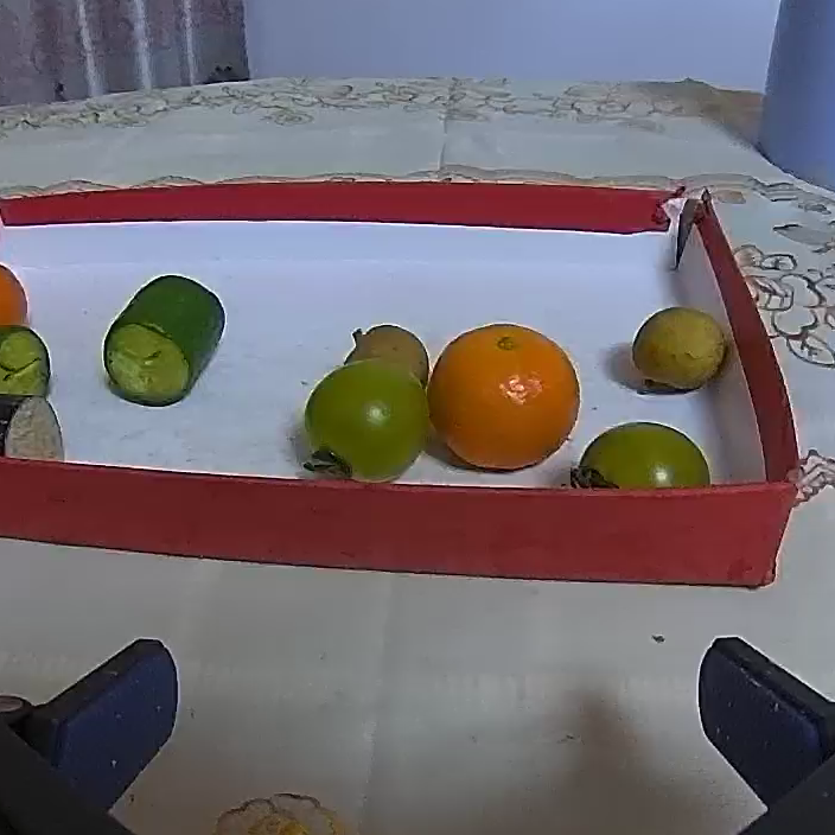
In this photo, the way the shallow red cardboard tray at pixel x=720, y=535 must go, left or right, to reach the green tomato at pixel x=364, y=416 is left.
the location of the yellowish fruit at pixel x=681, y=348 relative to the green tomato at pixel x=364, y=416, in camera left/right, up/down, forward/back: 0.096 meters right, 0.023 meters up and 0.036 meters forward
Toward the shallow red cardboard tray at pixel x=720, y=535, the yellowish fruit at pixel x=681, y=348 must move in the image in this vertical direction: down.
